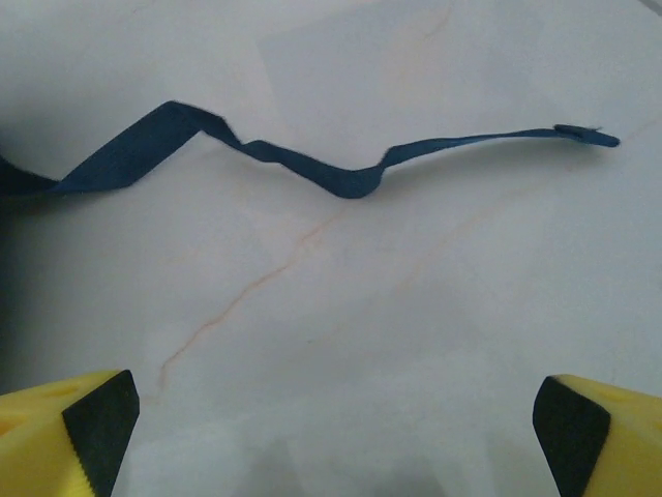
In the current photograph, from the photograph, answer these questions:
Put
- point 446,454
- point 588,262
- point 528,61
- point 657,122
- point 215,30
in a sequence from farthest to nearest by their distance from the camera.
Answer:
point 215,30
point 528,61
point 657,122
point 588,262
point 446,454

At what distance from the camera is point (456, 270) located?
0.511 ft

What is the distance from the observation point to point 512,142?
0.184 m

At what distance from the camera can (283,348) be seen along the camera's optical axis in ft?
0.498

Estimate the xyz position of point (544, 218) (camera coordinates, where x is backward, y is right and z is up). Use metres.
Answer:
(-0.161, 0.086, 0.012)

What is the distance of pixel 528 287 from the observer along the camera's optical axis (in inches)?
5.81

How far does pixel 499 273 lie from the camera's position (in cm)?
15.2

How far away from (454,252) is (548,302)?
3.8cm

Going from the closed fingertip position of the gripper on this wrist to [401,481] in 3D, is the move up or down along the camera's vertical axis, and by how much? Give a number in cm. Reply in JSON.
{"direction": "down", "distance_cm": 3.7}

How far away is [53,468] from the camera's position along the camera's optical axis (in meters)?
0.068

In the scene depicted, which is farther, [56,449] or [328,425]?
[328,425]

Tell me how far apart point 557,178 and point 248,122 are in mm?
155

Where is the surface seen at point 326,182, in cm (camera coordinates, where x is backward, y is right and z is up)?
(-18.1, -0.1, 2.9)

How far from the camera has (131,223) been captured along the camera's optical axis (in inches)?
7.85

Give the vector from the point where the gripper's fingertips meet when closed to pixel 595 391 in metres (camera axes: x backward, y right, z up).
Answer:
(0.014, 0.052, 0.005)

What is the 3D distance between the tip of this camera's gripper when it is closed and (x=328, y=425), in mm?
48

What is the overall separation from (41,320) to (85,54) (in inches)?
8.61

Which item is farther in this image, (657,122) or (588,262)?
(657,122)

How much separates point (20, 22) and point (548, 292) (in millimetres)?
449

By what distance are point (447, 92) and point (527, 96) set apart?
1.50 inches

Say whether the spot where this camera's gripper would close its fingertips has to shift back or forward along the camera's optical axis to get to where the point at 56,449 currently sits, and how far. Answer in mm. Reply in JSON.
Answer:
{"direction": "back", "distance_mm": 25}

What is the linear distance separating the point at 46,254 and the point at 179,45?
0.554 ft

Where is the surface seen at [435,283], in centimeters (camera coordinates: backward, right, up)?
(-15.5, 4.1, -1.3)

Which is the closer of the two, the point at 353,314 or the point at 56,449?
the point at 56,449

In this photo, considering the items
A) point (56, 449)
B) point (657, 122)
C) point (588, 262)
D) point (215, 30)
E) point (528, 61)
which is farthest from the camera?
point (215, 30)

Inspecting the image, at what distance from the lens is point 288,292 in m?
0.164

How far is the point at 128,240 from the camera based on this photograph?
19.4cm
